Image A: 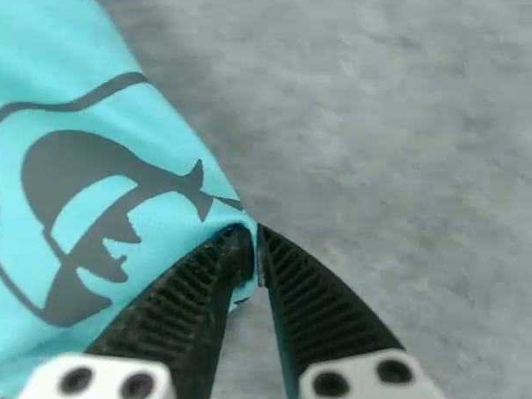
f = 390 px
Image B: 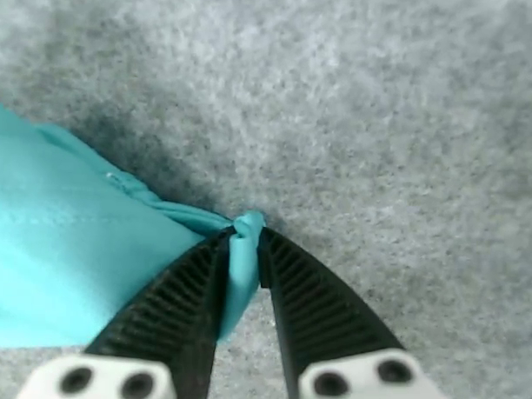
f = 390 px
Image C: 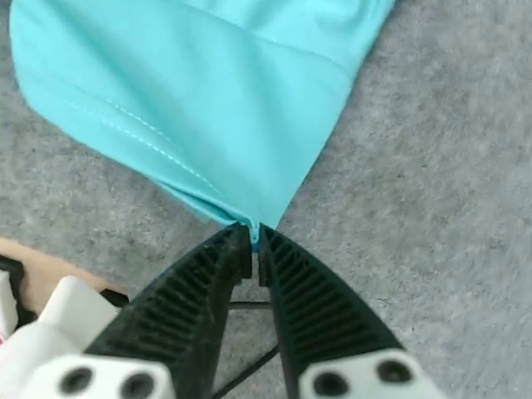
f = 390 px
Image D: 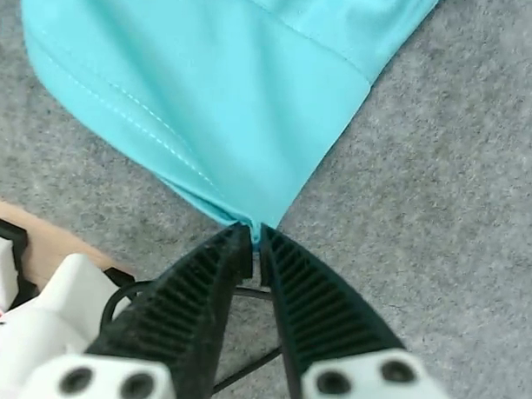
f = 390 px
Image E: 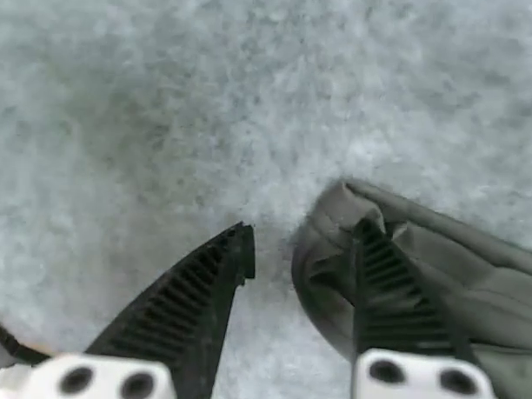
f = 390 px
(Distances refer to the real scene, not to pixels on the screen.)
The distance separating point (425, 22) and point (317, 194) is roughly 5.2 cm.
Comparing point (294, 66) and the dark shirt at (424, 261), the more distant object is the dark shirt at (424, 261).
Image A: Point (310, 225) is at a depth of 19.4 cm.
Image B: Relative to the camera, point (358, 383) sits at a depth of 7.3 cm.
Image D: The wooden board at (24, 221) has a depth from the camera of 17.7 cm.
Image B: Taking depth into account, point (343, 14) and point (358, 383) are 7.5 cm apart.
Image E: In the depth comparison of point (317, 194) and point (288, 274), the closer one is point (317, 194).
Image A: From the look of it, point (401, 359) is 7.7 cm from the camera.
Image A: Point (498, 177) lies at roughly 21.3 cm from the camera.
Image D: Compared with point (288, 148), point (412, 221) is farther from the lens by 3.6 cm.
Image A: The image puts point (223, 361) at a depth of 19.5 cm.
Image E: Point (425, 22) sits 8.5 cm from the camera.
